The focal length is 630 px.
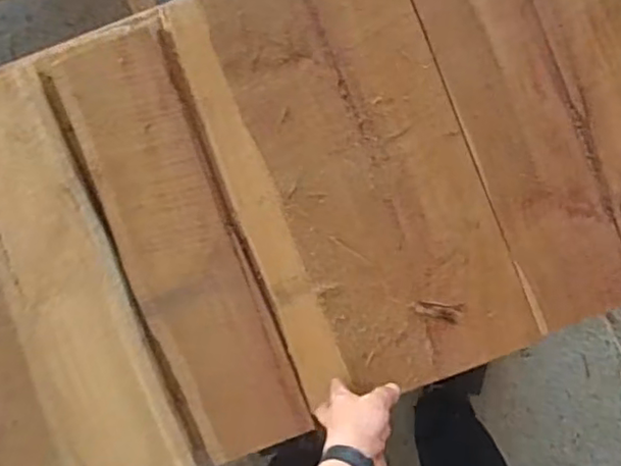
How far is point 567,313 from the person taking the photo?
2.272 feet

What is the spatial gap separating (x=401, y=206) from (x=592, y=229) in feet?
0.713

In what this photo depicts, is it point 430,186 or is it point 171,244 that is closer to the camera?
point 430,186

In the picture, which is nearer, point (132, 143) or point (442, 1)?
point (442, 1)

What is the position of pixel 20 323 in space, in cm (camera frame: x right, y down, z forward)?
(-33.4, 10.1, 82.4)

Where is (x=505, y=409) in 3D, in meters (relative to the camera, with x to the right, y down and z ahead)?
(0.368, 0.326, 1.170)

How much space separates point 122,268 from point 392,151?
34.0 centimetres

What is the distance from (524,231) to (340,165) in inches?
8.67

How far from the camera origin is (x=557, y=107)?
0.653 metres

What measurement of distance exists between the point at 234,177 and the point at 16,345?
1.107 ft

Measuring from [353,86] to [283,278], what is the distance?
0.234m

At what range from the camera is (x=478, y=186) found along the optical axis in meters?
0.680

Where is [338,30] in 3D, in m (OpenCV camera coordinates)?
(0.032, -0.225, 0.679)

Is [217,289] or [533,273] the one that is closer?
[533,273]

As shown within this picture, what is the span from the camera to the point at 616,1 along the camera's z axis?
629 millimetres

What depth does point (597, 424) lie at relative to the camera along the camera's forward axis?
116.6 centimetres

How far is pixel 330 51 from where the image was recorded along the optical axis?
0.682m

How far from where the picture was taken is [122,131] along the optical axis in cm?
75.0

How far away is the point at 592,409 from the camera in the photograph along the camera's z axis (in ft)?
3.808

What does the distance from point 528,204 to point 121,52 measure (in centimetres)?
49.2

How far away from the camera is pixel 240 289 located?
0.757 metres
